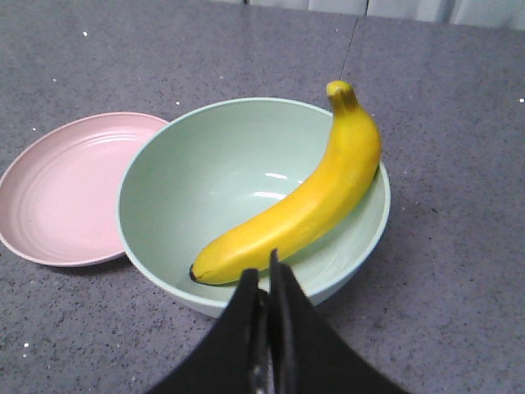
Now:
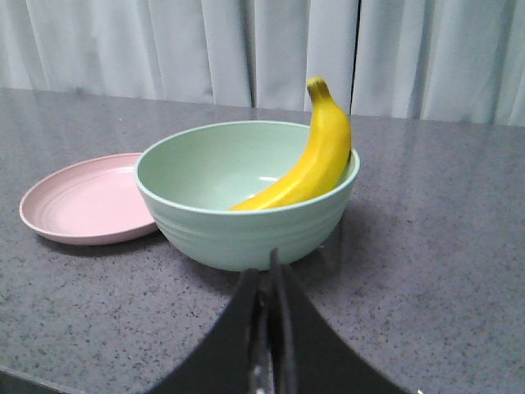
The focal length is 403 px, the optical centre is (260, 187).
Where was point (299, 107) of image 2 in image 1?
[303, 4]
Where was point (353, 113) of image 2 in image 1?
[370, 14]
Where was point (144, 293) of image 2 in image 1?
[150, 330]
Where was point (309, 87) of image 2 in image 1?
[331, 98]
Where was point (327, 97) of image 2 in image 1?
[354, 107]
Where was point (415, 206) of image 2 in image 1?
[441, 184]
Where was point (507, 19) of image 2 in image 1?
out of view
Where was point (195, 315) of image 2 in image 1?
hidden
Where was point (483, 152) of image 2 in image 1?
[523, 85]
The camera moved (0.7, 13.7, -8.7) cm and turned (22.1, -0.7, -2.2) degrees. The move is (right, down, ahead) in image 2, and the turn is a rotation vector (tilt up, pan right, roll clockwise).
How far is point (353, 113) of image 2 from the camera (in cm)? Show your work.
Same point in image 1: (370, 14)
Lens distortion: small
Without the rotation = (370, 14) rotated by (-22.1, 0.7, 2.2) degrees = (370, 183)
Disparity in y = 183 - 113 = 70 px
Pixels from centre = 183 - 187 = -4 px
Depth = (focal length * move down - pixels from centre * move ahead) / disparity = (403 * 13.7 - (-4) * (-8.7)) / 70 = (5521.1 - 34.8) / 70 = 5486.3 / 70 = 78.4 cm
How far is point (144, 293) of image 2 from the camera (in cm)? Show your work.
Same point in image 1: (150, 330)
Lens distortion: small
Without the rotation = (150, 330) rotated by (-22.1, 0.7, 2.2) degrees = (118, 538)
Disparity in y = 538 - 293 = 245 px
Pixels from centre = 538 - 187 = 351 px
Depth = (focal length * move down - pixels from centre * move ahead) / disparity = (403 * 13.7 - 351 * (-8.7)) / 245 = (5521.1 - (-3053.7)) / 245 = 8574.8 / 245 = 35.0 cm
